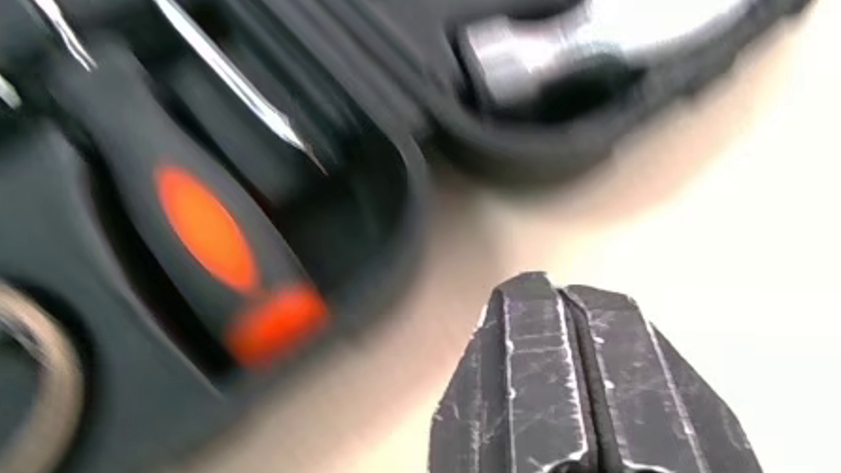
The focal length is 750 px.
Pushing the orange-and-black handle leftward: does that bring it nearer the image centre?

No

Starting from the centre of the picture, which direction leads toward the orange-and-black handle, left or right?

Left

